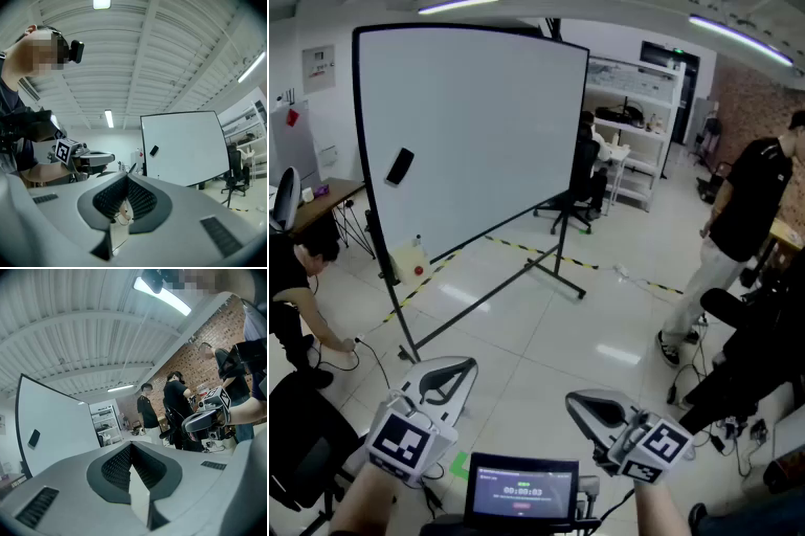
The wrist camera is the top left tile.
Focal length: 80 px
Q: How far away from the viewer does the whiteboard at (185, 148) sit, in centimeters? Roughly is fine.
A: 82 centimeters
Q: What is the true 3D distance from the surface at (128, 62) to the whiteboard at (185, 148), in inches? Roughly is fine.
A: 73 inches
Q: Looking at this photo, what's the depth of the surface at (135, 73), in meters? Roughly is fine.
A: 1.49 meters
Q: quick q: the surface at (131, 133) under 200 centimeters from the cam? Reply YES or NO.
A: NO
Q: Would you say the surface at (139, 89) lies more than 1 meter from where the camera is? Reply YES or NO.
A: YES
